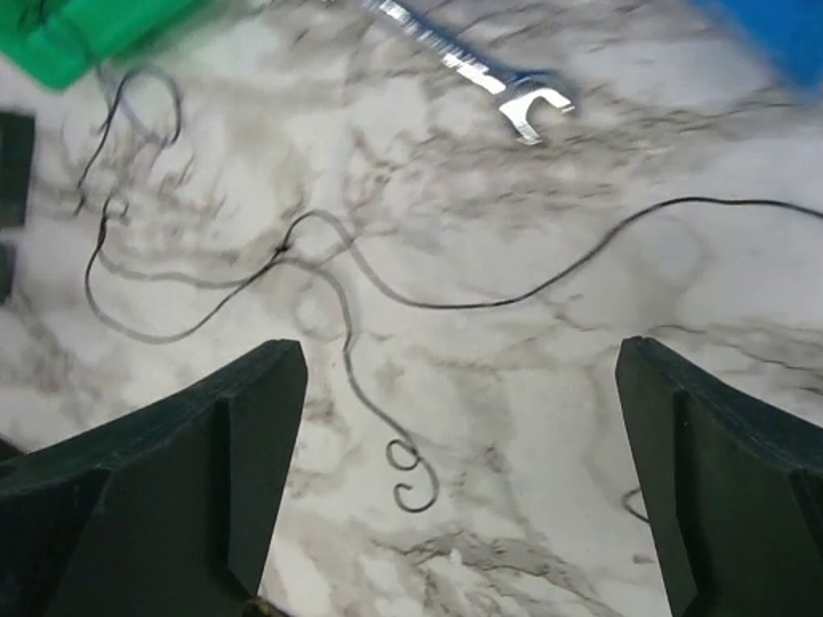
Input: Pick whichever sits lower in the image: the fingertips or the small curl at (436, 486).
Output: The small curl at (436, 486).
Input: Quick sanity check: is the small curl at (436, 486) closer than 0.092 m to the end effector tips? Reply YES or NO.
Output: NO.
